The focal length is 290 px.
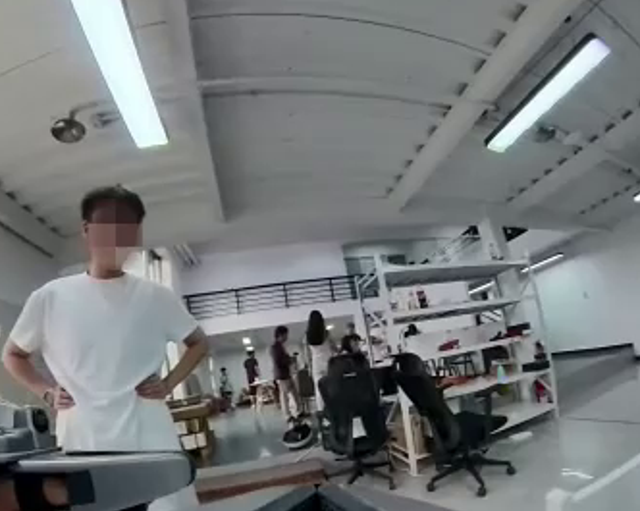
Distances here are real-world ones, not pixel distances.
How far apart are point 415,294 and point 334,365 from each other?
1081 millimetres

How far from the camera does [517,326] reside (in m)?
2.737

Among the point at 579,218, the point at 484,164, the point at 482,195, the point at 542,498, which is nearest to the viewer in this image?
the point at 542,498

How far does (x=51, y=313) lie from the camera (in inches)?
25.82

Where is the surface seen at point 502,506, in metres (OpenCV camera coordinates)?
(1.156, 1.442, 1.158)

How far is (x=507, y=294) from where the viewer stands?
133.02 inches

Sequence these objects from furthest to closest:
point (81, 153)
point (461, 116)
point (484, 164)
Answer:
point (484, 164) > point (461, 116) > point (81, 153)

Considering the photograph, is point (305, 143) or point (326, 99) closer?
point (326, 99)

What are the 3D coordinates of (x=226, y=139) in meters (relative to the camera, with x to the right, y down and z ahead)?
(-0.718, -0.931, 2.288)

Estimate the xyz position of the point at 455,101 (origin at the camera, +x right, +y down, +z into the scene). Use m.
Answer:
(1.049, -1.273, 2.212)

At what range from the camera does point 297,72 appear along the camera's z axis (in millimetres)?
1877

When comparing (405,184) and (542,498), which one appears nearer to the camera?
(542,498)

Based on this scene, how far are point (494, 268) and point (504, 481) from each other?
2284mm

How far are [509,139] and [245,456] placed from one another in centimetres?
375.4

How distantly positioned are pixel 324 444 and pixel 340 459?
0.189 metres

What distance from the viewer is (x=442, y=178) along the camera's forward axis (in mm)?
3258

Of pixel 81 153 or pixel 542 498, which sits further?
pixel 81 153

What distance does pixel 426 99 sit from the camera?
2198mm

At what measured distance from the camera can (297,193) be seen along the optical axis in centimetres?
317.4

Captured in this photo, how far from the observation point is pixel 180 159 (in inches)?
91.31

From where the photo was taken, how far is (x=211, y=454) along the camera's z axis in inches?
101.90

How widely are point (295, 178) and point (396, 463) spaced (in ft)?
9.665

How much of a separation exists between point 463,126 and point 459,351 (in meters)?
1.951
